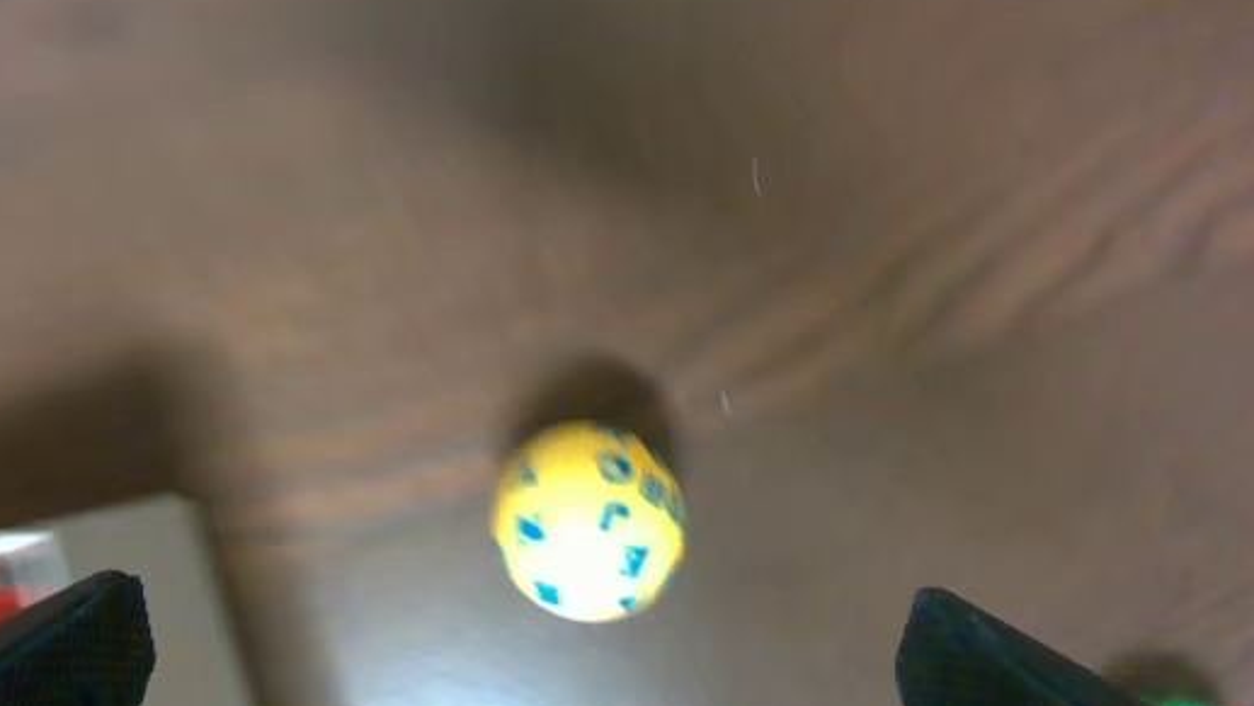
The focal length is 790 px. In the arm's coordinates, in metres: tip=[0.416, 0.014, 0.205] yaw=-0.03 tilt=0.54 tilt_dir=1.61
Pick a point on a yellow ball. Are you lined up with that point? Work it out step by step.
Yellow ball: at (585, 510)
Where the gripper would land: (536, 523)
Gap right in the image ≈ 0.015 m
Gap up in the image ≈ 0.004 m
Image right, in the arm's axes = (cos(yaw), sin(yaw)) = (cos(-0.03), sin(-0.03)) = (1.000, -0.030)
Image up, in the arm's axes = (-sin(yaw), cos(yaw)) = (0.030, 1.000)
Move = gap right × image right + gap up × image up = 0.015 × (1.000, -0.030) + 0.004 × (0.030, 1.000) = (0.015, 0.004) m
Target = tip + move = (0.416, 0.014) + (0.015, 0.004) = (0.431, 0.018) m
Length of the move = √(0.015² + 0.004²) = 0.016 m
Lined up (within 0.02 m)? 0.016 < 0.02, so yes
